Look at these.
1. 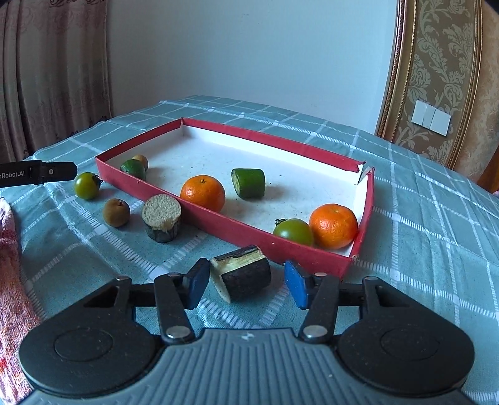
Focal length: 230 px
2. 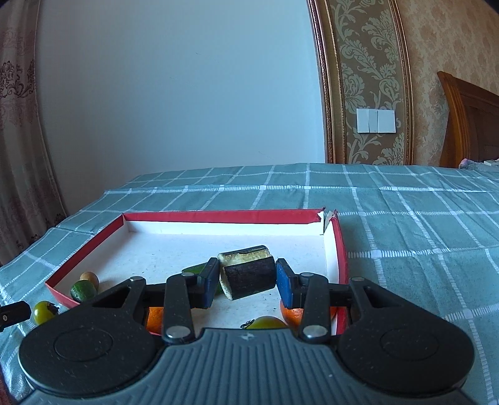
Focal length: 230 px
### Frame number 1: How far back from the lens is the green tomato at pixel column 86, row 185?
8.9 in

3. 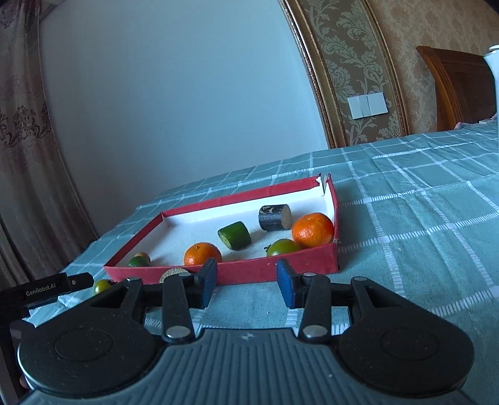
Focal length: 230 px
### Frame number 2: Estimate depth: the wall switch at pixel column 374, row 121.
28.2 in

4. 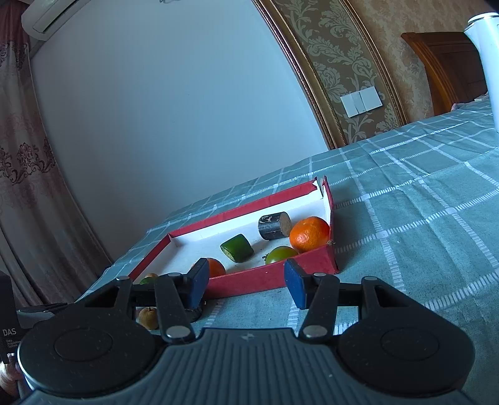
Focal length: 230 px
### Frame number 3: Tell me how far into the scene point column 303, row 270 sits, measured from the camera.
8.0 in

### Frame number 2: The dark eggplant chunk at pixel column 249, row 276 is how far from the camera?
4.9 in

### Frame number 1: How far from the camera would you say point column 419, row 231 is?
9.3 in

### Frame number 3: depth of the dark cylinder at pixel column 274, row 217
11.5 in

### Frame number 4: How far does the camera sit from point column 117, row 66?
33.1 in

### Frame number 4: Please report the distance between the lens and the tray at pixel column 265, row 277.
8.4 in

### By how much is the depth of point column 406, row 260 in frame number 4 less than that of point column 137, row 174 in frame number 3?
32.5 in

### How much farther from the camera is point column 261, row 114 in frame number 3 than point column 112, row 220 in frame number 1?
26.8 in

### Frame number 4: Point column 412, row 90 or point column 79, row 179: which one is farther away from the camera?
point column 79, row 179

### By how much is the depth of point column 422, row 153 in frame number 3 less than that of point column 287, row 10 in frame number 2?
8.6 in

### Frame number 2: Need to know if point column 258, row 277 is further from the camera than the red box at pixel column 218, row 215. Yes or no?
no

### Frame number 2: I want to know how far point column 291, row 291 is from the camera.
3.7 in

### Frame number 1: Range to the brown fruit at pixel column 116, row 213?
7.8 in

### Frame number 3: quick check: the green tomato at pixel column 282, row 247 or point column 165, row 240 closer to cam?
the green tomato at pixel column 282, row 247

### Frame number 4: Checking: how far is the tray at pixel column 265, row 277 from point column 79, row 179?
47.5 in

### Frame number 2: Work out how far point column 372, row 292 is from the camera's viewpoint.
3.0 in

